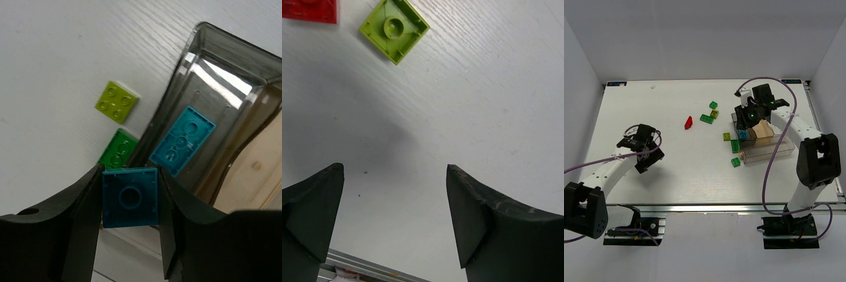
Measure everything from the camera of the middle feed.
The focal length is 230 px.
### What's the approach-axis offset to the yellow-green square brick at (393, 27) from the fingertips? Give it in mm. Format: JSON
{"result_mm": 68}

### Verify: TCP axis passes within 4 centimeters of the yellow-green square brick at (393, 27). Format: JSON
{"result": false}

